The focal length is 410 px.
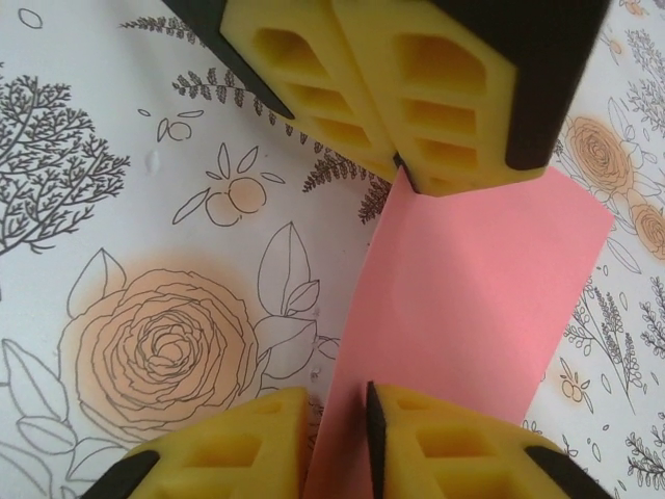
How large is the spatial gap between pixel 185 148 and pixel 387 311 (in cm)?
6.8

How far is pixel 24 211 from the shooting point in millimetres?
88

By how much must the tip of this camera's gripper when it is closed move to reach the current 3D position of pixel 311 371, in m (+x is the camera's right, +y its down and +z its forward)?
(-0.007, -0.005, 0.008)

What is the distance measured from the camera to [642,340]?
0.503 ft

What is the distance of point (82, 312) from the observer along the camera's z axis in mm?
86

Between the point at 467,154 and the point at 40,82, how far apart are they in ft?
0.335

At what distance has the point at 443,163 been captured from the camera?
0.073 m

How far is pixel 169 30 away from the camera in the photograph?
117 mm

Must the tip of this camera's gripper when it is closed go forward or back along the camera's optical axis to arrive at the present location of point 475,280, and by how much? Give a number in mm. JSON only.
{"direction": "forward", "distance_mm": 29}

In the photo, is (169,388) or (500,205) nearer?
(169,388)

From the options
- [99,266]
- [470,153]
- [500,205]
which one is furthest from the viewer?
[500,205]

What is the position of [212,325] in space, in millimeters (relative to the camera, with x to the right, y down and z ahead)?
(-29, 18, 96)

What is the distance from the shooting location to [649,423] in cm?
14.1

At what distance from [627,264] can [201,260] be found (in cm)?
16.7

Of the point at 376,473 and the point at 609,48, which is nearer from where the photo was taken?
the point at 376,473

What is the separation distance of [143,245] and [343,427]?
6.2 cm

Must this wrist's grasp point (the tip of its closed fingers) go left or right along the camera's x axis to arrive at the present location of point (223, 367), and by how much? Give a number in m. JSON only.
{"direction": "left", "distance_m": 0.027}

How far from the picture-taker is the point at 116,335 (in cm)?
8.7

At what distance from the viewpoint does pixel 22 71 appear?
0.097 metres

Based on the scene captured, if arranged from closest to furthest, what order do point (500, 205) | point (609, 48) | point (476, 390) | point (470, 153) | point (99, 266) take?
point (470, 153) < point (99, 266) < point (476, 390) < point (500, 205) < point (609, 48)

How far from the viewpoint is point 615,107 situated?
0.668 feet

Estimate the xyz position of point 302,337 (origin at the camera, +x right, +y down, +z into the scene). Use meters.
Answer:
(-0.008, 0.022, 0.103)

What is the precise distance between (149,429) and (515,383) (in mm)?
100

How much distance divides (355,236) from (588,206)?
0.101m

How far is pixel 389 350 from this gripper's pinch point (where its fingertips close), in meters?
0.019

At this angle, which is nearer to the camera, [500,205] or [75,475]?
[75,475]

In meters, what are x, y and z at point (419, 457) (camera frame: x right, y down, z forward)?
(0.013, 0.031, 0.061)
